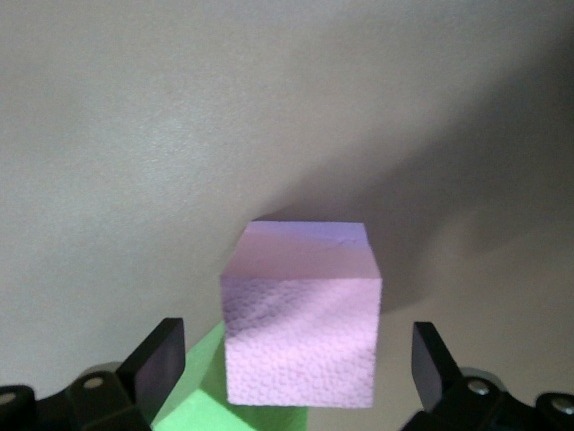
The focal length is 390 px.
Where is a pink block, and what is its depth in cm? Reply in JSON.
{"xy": [301, 286], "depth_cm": 14.0}
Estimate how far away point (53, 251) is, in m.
0.212
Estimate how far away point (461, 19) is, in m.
0.175
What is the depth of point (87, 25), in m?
0.179
